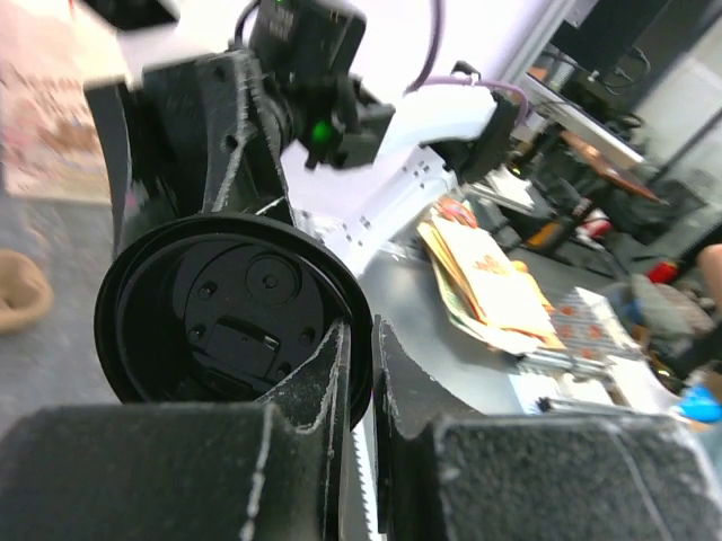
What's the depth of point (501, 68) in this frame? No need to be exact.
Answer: It's roughly 81 centimeters from the lens.
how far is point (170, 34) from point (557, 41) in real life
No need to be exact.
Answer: roughly 70 centimeters
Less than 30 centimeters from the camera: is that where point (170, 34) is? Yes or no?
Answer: no
